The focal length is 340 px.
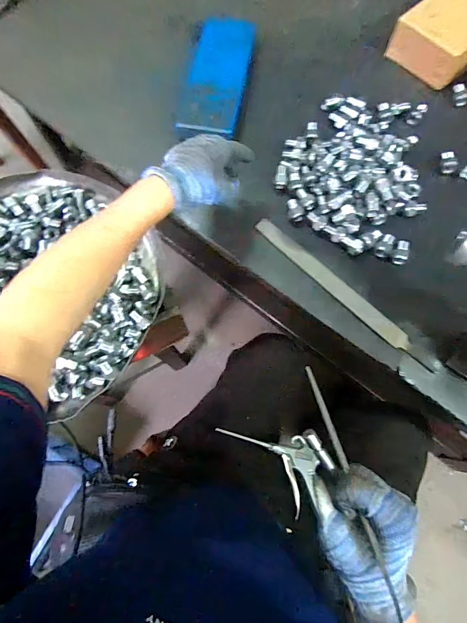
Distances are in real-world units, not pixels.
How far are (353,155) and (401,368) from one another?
0.296 meters

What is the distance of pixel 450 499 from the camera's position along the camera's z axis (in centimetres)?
94.0

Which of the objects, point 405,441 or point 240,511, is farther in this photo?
point 405,441

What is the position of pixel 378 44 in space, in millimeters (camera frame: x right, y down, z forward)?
(262, -481, 613)

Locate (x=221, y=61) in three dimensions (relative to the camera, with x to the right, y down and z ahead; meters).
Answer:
(-0.019, -0.404, 0.549)

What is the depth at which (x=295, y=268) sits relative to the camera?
1.571 feet

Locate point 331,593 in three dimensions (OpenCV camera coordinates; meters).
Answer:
(0.087, 0.250, 0.302)

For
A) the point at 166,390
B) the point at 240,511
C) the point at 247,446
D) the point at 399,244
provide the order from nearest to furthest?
the point at 240,511, the point at 399,244, the point at 247,446, the point at 166,390

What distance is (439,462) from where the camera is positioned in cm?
93.2

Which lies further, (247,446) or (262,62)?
(262,62)

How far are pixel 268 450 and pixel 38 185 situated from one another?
0.560 meters

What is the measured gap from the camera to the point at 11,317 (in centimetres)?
24.6

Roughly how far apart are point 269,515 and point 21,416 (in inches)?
12.79

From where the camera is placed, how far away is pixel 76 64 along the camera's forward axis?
0.666 metres

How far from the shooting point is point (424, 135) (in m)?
0.564

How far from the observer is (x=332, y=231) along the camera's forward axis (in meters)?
0.471

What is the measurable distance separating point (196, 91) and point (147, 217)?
317mm

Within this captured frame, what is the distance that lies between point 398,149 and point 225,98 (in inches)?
10.83

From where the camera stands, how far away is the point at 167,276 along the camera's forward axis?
102.0cm

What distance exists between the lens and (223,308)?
3.395ft

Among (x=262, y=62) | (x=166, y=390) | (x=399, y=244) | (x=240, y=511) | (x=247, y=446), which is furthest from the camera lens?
(x=166, y=390)

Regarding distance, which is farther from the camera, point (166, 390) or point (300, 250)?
point (166, 390)

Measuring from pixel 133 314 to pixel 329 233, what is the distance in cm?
29.2
